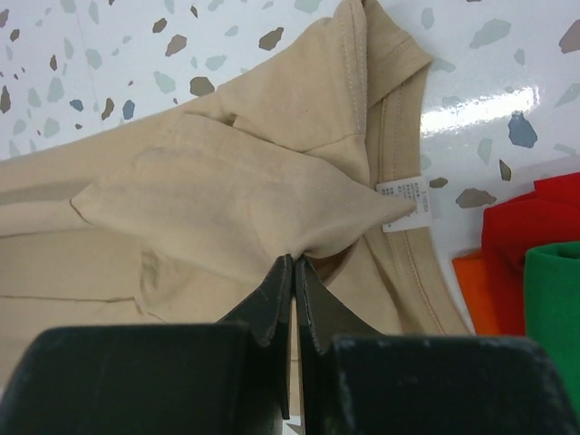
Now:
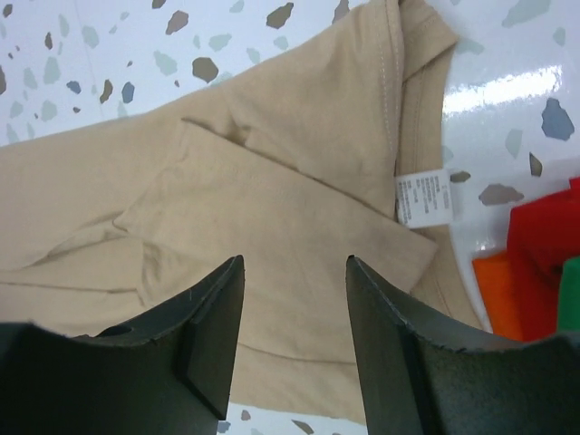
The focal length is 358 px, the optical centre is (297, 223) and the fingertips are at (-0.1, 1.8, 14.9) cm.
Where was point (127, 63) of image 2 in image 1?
[128, 83]
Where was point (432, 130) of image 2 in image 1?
[411, 141]
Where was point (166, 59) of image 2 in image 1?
[165, 78]
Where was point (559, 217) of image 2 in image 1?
[524, 214]
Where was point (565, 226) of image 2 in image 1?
[529, 221]
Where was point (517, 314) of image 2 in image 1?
[494, 308]
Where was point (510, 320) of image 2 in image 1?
[487, 314]
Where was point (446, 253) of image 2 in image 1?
[427, 253]
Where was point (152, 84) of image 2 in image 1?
[152, 102]
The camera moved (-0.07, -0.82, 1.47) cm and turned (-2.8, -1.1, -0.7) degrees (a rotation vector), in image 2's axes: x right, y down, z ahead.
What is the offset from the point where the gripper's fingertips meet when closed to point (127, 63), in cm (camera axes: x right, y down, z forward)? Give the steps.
In image 1: (128, 83)
Lens distortion: small
Corrected for the turn = (128, 83) rotated by (2.8, 1.1, 0.7) degrees = (135, 62)
Parallax in x = 135 - 127 = 8 px, too small to triangulate
Depth by eye ≈ 26.3 cm
Right of the camera ≈ -12.7 cm
Down from the camera ≈ -11.9 cm
Offset = (right, down, depth) - fingertips = (-12.7, -11.9, 26.3) - (-0.1, 1.8, 14.9) = (-12.6, -13.7, 11.4) cm
If I closed now, would that point be between the fingertips? no
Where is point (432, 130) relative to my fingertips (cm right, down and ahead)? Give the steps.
In image 1: (411, 141)
Lens distortion: small
Corrected for the turn = (411, 141) rotated by (2.8, 1.1, 0.7) degrees = (421, 123)
Parallax in x = 421 - 432 = -11 px
Pixels from centre = 421 - 297 = 124 px
Depth = (focal length · move right - pixels from centre · move ahead) / parallax = (358 · (-0.07) - 124 · 1.47) / (-11) = (-25.06 - 182.28) / (-11) = -207.34 / (-11) = 18.8 cm
Right of the camera = (x - centre x) · depth / focal length = (432 - 297) · 18.8 / 358 = 7.1 cm
Down from the camera = (y - centre y) · depth / focal length = (130 - 223) · 18.8 / 358 = -4.9 cm
Offset = (right, down, depth) - fingertips = (7.1, -4.9, 18.8) - (-0.1, 1.8, 14.9) = (7.2, -6.7, 3.9) cm
If I closed now, would that point be between the fingertips? no
